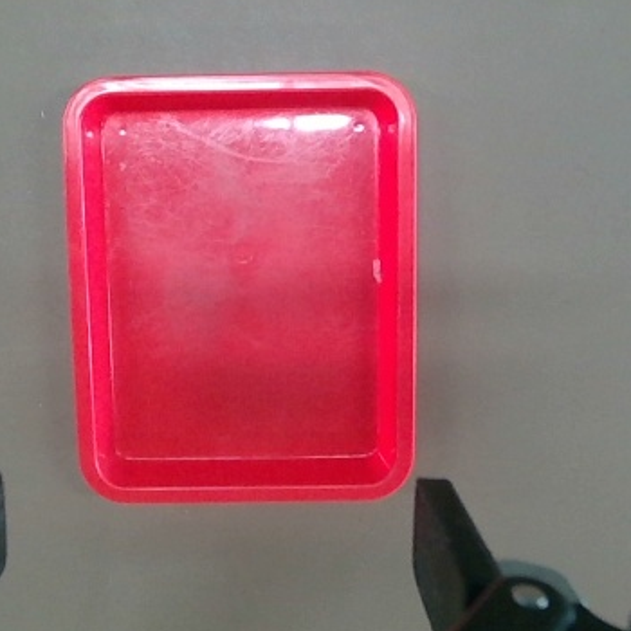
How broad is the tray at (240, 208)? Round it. ~26 cm
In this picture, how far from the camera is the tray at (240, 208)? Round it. ~56 cm
